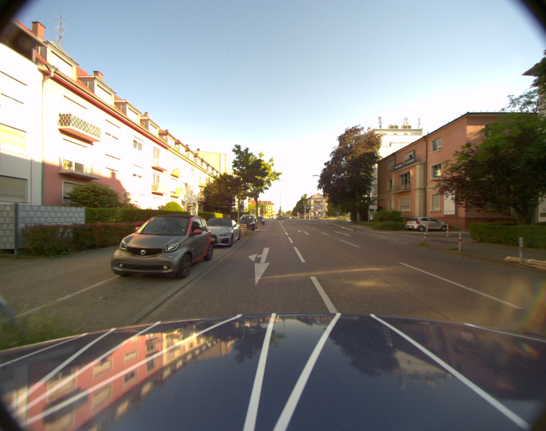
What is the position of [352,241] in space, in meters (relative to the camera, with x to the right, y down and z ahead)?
(5.31, 1.60, 12.97)

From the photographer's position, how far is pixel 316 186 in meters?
36.7

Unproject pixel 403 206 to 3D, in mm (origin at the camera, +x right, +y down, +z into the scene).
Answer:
(18416, -1548, 27222)

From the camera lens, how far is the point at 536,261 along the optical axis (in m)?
7.21

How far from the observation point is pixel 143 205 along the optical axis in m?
21.1

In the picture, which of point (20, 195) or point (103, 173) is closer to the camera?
point (20, 195)

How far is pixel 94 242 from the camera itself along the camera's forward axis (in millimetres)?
7496

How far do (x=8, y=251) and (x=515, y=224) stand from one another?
67.7ft

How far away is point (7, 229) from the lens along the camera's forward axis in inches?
235

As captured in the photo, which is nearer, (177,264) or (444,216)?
(177,264)

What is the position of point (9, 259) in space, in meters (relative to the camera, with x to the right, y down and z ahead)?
(-8.36, 1.32, 6.06)

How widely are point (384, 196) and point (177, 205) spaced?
32.0 m

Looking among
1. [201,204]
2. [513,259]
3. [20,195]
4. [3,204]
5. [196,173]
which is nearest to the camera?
[513,259]

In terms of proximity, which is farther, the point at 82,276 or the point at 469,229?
the point at 469,229

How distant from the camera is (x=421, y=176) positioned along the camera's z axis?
78.3ft

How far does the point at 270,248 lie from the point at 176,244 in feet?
18.7

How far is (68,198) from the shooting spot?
1354 cm

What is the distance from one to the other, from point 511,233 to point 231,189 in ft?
54.9

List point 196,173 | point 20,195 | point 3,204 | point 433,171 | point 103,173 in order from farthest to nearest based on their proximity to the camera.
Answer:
point 196,173, point 433,171, point 103,173, point 20,195, point 3,204

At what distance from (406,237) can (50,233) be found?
2035cm

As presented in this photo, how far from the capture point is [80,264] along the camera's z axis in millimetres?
6147

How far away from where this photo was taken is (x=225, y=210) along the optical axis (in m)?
41.3

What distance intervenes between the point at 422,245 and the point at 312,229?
12.8m
